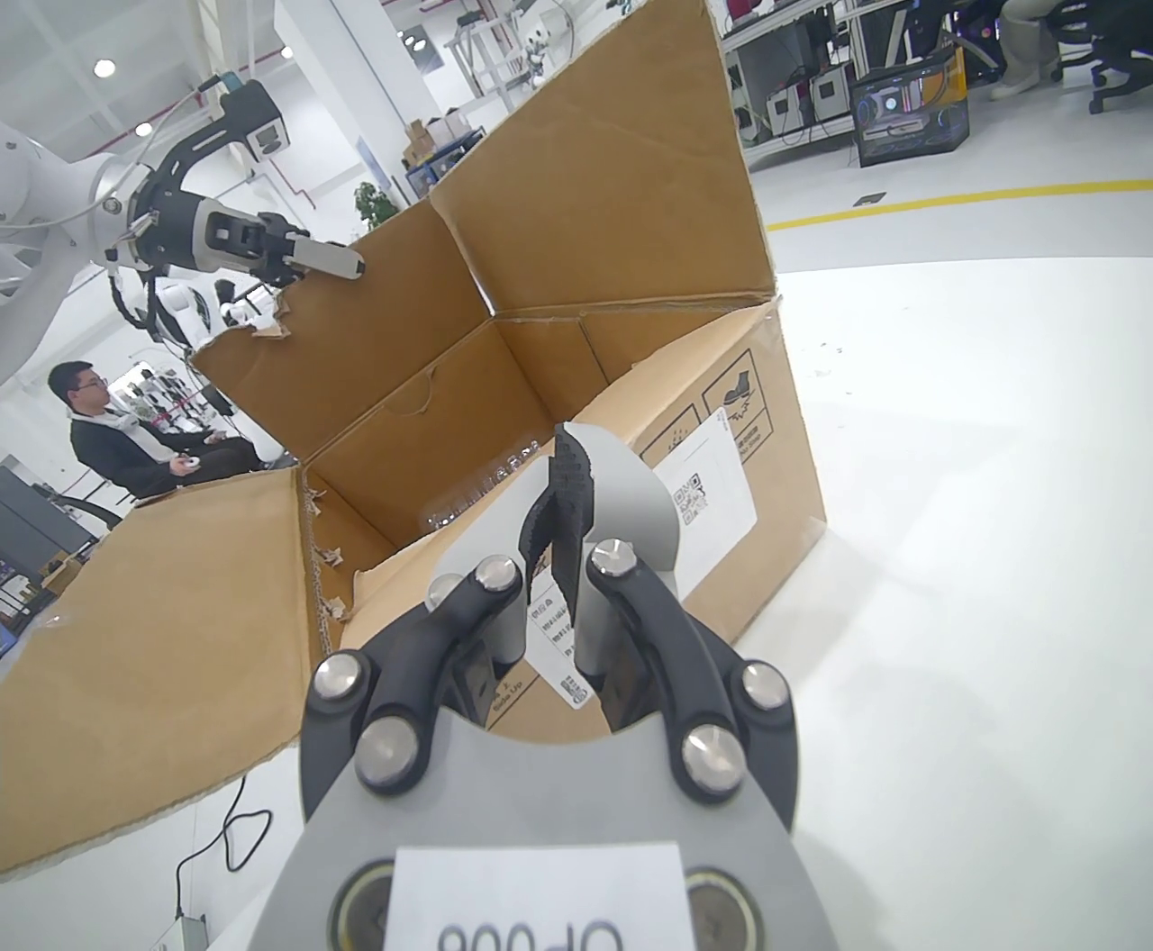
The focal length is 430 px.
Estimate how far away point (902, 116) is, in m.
2.069
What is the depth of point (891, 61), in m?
2.114
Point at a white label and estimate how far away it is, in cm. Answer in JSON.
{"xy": [598, 896], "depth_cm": 4.6}
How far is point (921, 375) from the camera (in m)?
0.315
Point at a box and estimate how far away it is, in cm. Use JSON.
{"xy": [598, 232], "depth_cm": 22.7}
